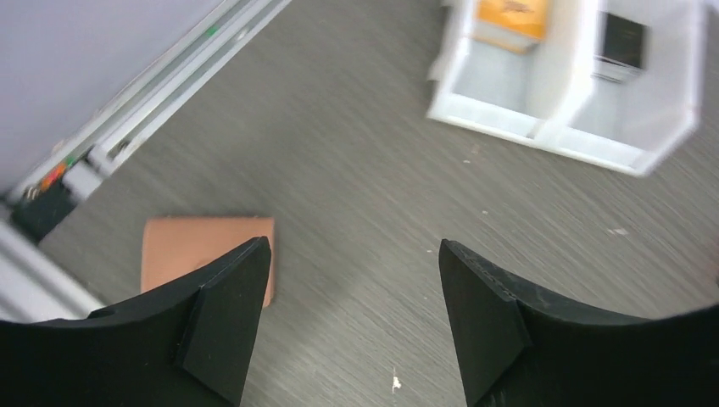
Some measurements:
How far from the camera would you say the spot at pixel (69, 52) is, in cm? The depth is 28.3 cm.
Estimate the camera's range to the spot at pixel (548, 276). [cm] 37.8 cm or so.
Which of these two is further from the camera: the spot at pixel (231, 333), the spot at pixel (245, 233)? The spot at pixel (245, 233) lies farther out.
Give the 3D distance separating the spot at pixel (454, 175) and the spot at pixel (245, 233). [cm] Best guess: 21.3 cm.
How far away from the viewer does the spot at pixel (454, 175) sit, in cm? Estimated at 37.6 cm.
